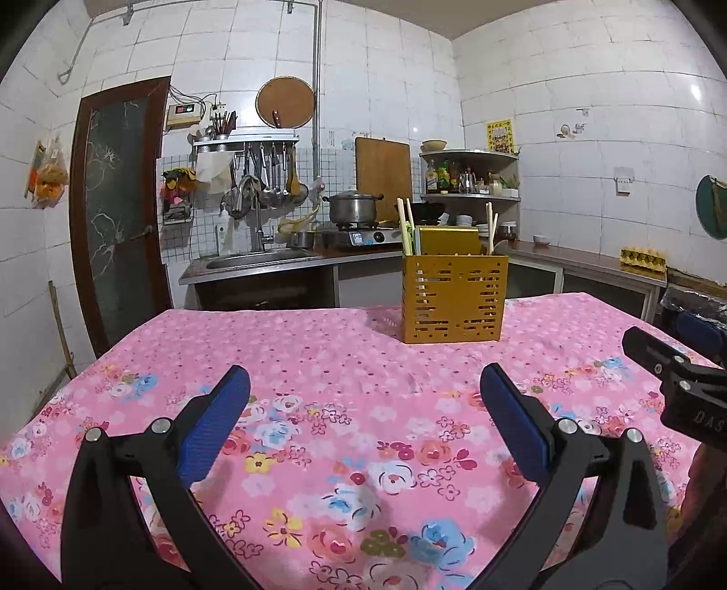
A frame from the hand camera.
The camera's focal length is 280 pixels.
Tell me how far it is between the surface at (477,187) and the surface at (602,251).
980 millimetres

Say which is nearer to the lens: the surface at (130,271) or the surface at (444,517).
The surface at (444,517)

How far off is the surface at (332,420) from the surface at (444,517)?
139 millimetres

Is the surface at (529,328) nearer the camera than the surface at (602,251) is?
Yes

